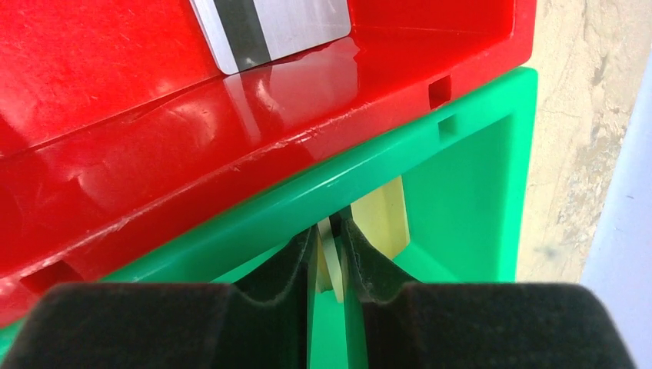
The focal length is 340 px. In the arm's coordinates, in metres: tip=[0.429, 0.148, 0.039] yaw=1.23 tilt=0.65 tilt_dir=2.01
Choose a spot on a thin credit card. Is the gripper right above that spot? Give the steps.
Thin credit card: pixel (257, 30)
Where the gripper would land: (305, 201)
Error right in the image ≈ -0.021 m
Error up in the image ≈ 0.078 m
Image right, in the arm's axes = (cos(yaw), sin(yaw)) = (cos(1.23), sin(1.23)) = (0.334, 0.942)
Image up, in the arm's axes = (-sin(yaw), cos(yaw)) = (-0.942, 0.334)
Move = error right × image right + error up × image up = -0.021 × (0.334, 0.942) + 0.078 × (-0.942, 0.334) = (-0.080, 0.006) m
New position = tip + move = (0.429, 0.148) + (-0.080, 0.006) = (0.349, 0.154) m
Distance to move = √((-0.080)² + 0.006²) = 0.080 m
Lined up (within 0.02 m)? 0.080 ≥ 0.02, so no
